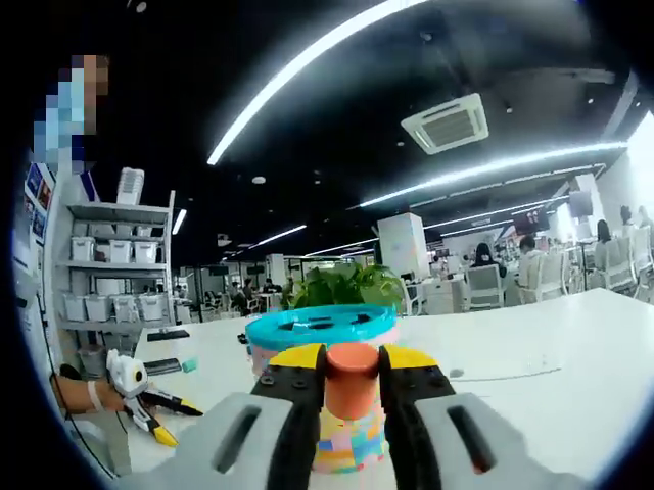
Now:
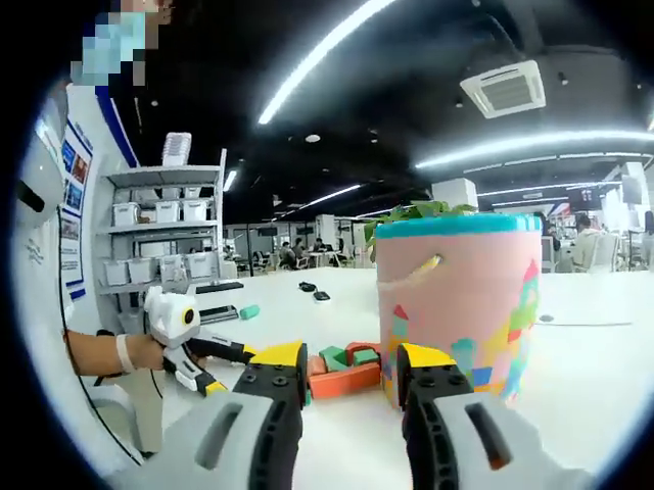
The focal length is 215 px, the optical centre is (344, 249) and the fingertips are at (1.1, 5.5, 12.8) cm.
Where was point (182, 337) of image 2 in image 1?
[135, 391]
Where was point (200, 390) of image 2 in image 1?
[151, 431]
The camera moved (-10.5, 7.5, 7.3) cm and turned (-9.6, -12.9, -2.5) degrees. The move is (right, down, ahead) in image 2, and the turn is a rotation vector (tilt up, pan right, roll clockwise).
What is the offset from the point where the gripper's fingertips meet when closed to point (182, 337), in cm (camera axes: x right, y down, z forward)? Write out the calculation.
Same point in image 1: (135, 391)
Lens distortion: too large to triangulate
Depth by eye ≈ 21.6 cm
Right of the camera ≈ -22.4 cm
Down from the camera ≈ 12.1 cm
Offset = (right, down, depth) - fingertips = (-22.4, 12.1, 21.6) - (1.1, 5.5, 12.8) = (-23.5, 6.6, 8.8) cm
Between the fingers? no
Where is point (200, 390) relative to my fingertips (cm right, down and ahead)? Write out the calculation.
Same point in image 1: (151, 431)
Lens distortion: too large to triangulate
Depth by eye ≈ 17.4 cm
Right of the camera ≈ -17.4 cm
Down from the camera ≈ 17.1 cm
Offset = (right, down, depth) - fingertips = (-17.4, 17.1, 17.4) - (1.1, 5.5, 12.8) = (-18.5, 11.6, 4.6) cm
Between the fingers? no
